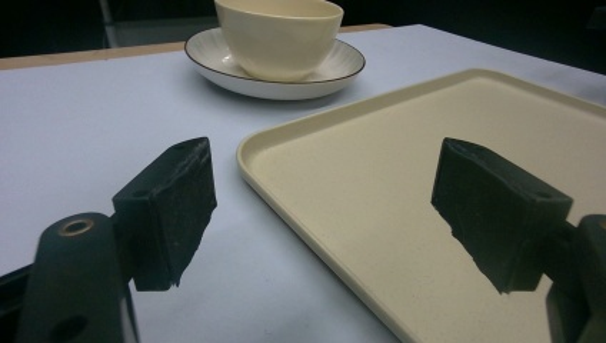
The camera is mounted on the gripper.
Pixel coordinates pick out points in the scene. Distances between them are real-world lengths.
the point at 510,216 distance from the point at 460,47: 558 millimeters.
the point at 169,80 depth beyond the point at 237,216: 134 millimeters.
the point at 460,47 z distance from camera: 533 millimeters.
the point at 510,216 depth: 74 millimeters.
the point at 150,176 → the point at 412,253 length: 130 millimeters.
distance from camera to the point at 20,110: 228 millimeters.
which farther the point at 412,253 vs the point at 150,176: The point at 412,253.
